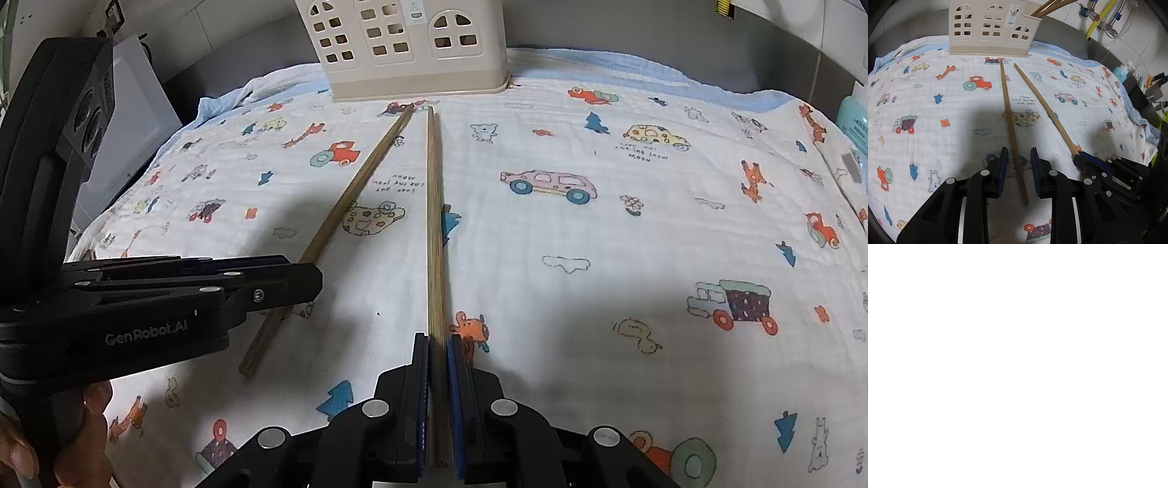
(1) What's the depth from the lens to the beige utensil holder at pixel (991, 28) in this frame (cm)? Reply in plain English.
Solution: Estimated at 16.7 centimetres.
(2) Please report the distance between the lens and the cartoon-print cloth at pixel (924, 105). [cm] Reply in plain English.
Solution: Its depth is about 12.5 centimetres.
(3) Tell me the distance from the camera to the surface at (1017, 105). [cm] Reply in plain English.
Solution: 16.5 centimetres from the camera.
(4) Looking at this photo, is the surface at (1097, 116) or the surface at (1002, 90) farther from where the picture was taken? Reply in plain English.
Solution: My answer is the surface at (1097, 116).
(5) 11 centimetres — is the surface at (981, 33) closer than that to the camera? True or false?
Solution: false
